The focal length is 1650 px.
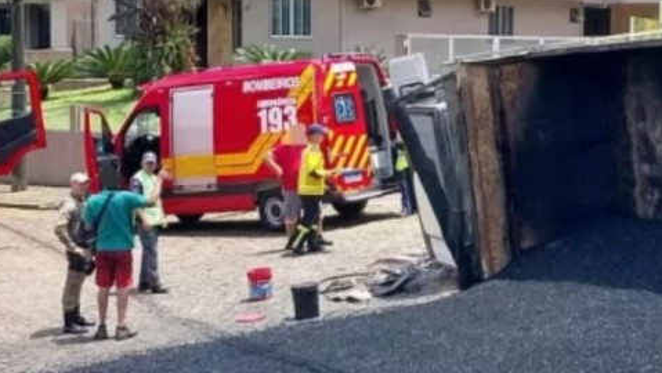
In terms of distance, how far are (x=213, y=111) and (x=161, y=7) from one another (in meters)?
13.6

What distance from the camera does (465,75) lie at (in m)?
15.2

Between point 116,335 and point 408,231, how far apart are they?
7.40 meters

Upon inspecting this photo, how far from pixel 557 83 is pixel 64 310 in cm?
523

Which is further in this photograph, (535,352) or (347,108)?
(347,108)

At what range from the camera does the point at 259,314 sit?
16482 mm

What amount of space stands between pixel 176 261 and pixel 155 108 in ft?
12.1

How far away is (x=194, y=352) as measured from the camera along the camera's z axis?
1336 centimetres

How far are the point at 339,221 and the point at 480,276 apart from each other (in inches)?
331

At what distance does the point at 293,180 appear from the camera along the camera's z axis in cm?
2122

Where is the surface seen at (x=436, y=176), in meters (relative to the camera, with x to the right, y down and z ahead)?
(1.05, -0.10, 16.49)

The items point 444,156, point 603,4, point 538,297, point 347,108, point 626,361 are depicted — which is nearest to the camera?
point 626,361

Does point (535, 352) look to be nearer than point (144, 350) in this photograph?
Yes

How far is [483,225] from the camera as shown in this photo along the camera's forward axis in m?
15.3

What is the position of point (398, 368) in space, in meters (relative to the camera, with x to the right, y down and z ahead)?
(0.48, 1.30, 11.77)

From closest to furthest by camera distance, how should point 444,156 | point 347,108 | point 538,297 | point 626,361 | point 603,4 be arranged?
point 626,361 < point 538,297 < point 444,156 < point 347,108 < point 603,4

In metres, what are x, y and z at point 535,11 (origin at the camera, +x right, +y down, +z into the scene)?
(5.53, -4.73, 44.55)

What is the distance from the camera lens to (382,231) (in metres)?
22.3

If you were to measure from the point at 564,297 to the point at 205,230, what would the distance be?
463 inches

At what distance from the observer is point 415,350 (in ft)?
40.3

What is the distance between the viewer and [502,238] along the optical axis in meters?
15.3

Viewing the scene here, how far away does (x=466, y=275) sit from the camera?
15.6m

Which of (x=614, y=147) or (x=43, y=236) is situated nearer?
(x=614, y=147)
